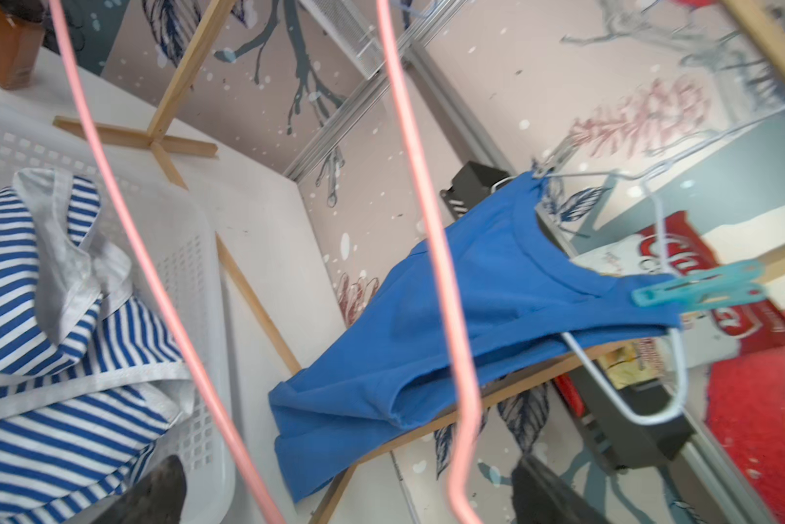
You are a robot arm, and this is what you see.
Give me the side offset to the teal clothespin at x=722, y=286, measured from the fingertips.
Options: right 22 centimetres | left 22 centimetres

right 22 centimetres

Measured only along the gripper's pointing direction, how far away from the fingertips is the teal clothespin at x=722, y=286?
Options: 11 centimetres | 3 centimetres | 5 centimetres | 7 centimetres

11 centimetres

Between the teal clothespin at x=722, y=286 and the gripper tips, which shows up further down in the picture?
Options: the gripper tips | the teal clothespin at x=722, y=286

the gripper tips

